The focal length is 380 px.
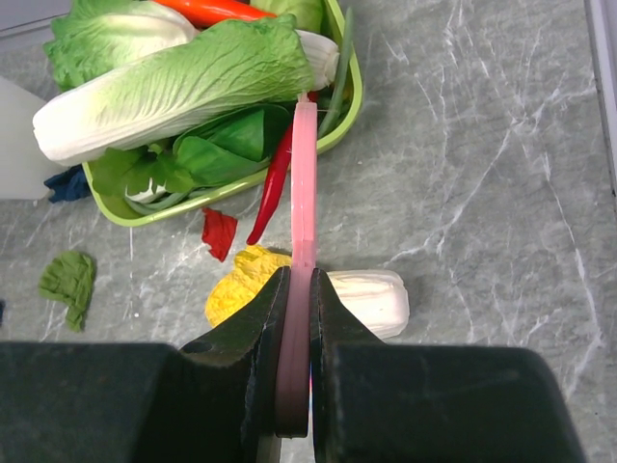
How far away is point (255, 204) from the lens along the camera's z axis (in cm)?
49.7

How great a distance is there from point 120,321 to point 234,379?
56.3 cm

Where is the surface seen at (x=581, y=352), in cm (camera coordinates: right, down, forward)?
(27.7, 12.8, 39.1)

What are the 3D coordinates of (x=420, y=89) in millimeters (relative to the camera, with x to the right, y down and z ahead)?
(128, -171, 460)

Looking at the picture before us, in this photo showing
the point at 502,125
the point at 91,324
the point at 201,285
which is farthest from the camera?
the point at 91,324

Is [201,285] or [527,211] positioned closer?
[527,211]

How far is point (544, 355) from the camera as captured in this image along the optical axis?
0.40m

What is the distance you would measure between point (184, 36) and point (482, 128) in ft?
1.13

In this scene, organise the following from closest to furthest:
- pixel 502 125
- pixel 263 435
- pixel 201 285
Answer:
pixel 263 435, pixel 502 125, pixel 201 285

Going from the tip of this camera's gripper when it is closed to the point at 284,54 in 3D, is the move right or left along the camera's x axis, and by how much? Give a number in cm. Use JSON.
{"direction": "left", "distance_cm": 2.2}

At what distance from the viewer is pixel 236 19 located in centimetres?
34.9

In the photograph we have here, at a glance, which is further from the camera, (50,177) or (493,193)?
(50,177)

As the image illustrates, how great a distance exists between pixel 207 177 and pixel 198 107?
2.82 inches

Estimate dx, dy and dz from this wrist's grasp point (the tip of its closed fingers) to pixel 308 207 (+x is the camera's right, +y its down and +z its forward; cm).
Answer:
(0.3, -2.7, 0.2)

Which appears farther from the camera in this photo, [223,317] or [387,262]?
[387,262]

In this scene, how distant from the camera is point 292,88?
0.37 metres

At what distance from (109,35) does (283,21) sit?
19.6cm

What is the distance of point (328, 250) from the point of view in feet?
1.53

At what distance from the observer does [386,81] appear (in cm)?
47.1

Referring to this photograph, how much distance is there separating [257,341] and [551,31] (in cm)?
51.6

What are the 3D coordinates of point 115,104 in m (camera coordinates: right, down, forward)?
(-0.192, -0.120, 0.361)

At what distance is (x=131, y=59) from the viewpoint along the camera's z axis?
0.40 m

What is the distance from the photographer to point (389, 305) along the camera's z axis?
37.3cm

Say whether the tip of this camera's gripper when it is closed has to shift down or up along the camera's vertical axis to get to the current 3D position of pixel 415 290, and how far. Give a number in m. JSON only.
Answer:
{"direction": "down", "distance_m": 0.052}

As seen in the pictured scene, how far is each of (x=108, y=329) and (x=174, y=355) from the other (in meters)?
0.59

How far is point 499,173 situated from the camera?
16.84 inches

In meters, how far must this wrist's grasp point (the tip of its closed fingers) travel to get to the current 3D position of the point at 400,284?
0.26
